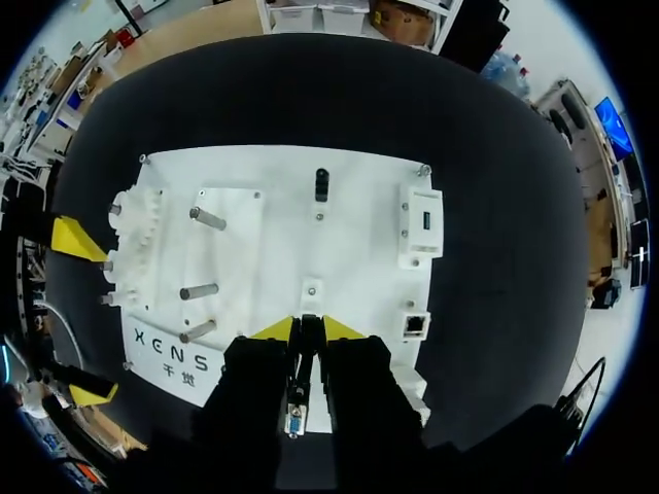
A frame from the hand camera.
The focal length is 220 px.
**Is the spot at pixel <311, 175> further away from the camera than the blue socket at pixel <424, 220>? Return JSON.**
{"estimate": true}

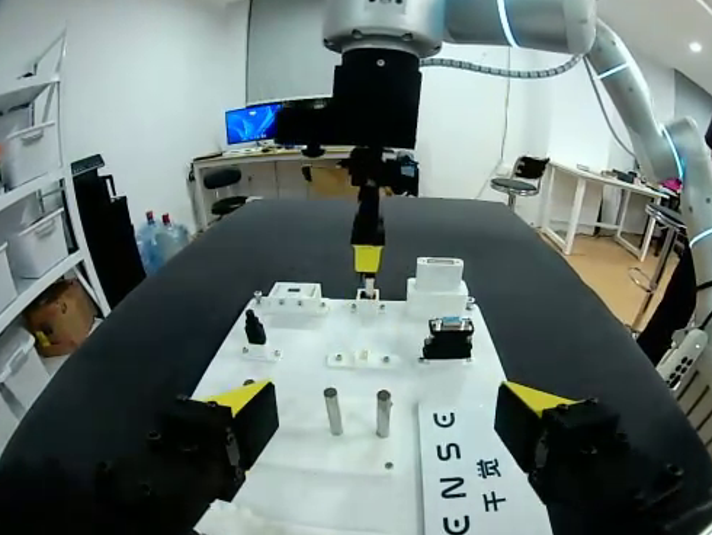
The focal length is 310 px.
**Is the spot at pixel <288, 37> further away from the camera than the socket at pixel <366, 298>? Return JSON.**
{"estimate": true}

